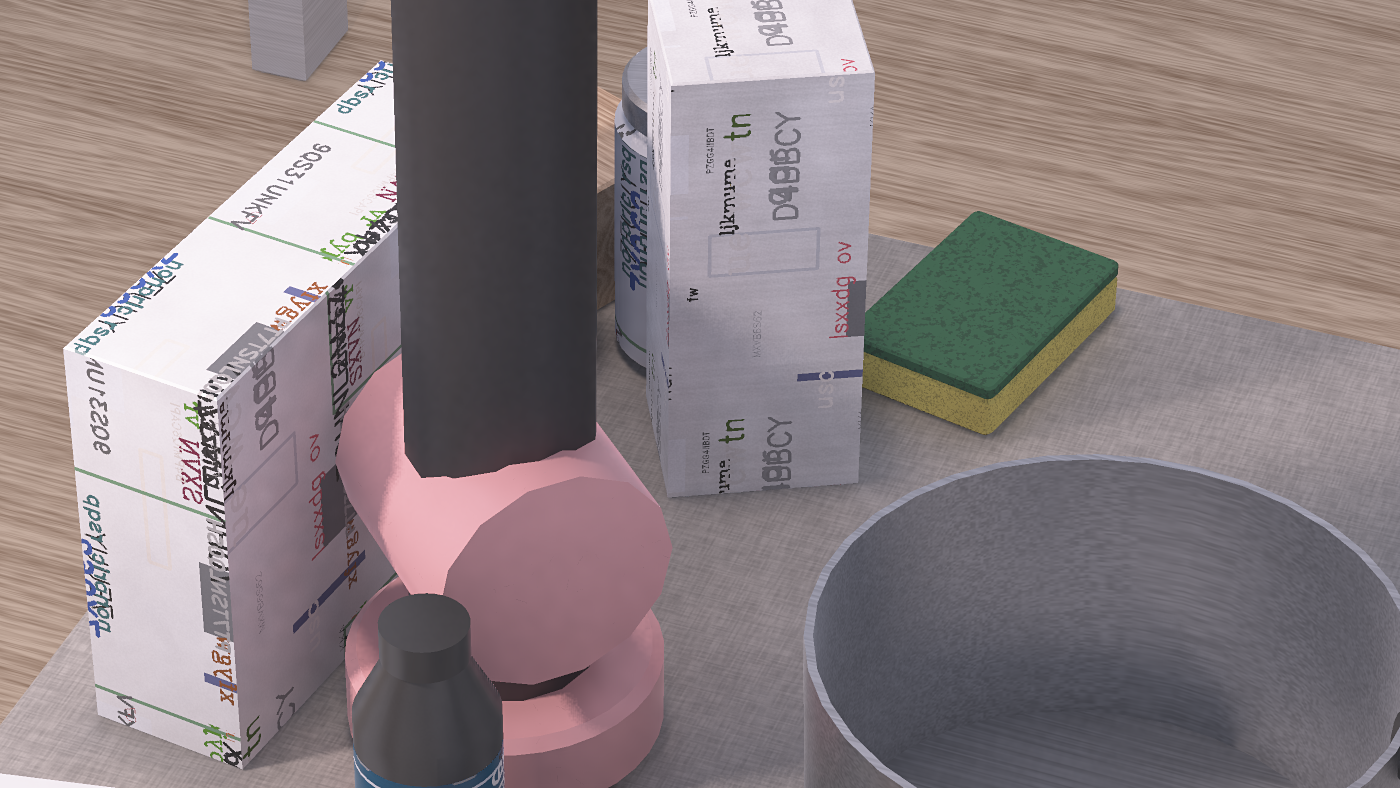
closer one? the box at (239, 442) / the sponge at (984, 321)
the box
How far is the spot at (54, 780) to the box at (239, 442) (m)?
My estimate is 0.13 m.
Kindly provide the distance between the sponge at (984, 321) and the bottle at (427, 703). [m]
0.38 m or so.
Checking: how far is the bottle at (427, 703) from my camera right now (m)?
That's 1.41 m.
What's the distance to the spot at (730, 77) from the camera position (m)?
Its depth is about 1.55 m.
Is it the spot at (477, 673) or the spot at (60, 391) that's farther from the camera?
Probably the spot at (60, 391).
